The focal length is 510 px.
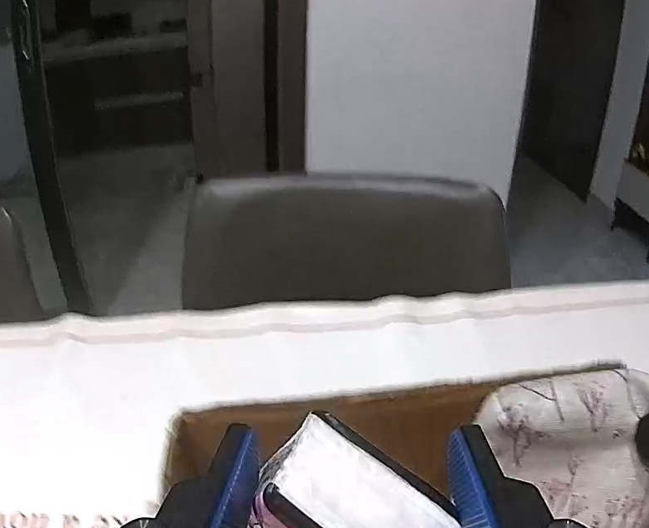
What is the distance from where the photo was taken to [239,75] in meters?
1.326

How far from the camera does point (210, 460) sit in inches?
8.61

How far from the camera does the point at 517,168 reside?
10.078ft

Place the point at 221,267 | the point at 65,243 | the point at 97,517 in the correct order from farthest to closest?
the point at 65,243 > the point at 221,267 > the point at 97,517

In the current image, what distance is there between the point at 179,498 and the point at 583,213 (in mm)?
2845

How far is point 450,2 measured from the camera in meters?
1.116

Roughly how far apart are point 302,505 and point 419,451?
159 mm

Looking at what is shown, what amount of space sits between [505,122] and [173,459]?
1324mm

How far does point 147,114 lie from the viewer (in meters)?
2.986

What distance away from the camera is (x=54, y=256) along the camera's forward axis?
4.752ft

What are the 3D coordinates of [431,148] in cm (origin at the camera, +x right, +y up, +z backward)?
(28.2, 31.2, -132.0)

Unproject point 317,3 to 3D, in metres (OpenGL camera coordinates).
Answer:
(-0.023, 0.618, -1.095)

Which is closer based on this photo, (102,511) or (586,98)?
(102,511)

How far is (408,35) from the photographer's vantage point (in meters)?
1.154

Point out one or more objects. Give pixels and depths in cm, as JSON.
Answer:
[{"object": "glossy plastic-wrapped tissue pack", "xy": [368, 524], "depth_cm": 9.5}]

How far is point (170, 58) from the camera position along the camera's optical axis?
284.4 centimetres

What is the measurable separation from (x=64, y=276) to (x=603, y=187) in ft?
8.441

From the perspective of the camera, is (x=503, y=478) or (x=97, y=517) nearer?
(x=503, y=478)
